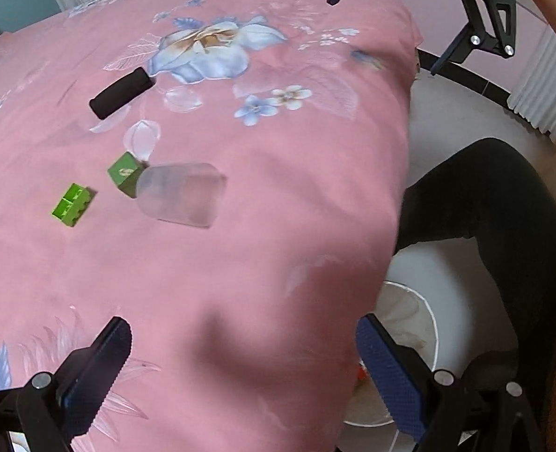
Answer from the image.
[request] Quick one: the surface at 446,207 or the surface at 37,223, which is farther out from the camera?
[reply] The surface at 446,207
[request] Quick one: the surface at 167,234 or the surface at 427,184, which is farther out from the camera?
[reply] The surface at 427,184
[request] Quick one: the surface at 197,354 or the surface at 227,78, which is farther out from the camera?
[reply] The surface at 227,78
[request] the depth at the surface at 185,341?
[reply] ~177 mm
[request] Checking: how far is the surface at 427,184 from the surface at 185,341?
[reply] ~495 mm
